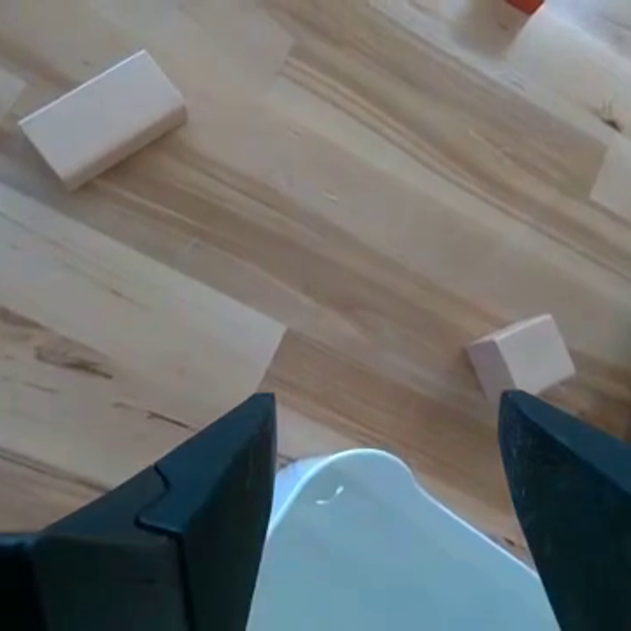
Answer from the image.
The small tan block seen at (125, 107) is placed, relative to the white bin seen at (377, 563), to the left in this shot.
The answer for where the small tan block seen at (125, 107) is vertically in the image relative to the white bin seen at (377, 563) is up.
